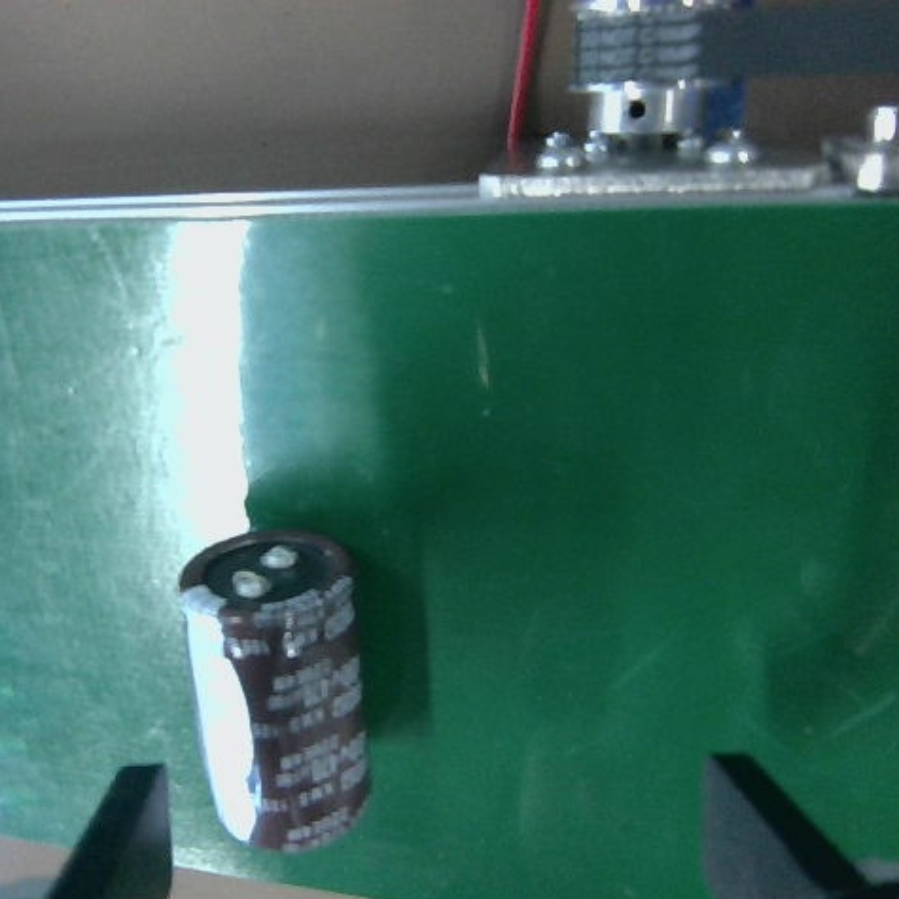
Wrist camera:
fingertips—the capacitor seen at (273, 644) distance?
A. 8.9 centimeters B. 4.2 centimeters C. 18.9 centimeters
B
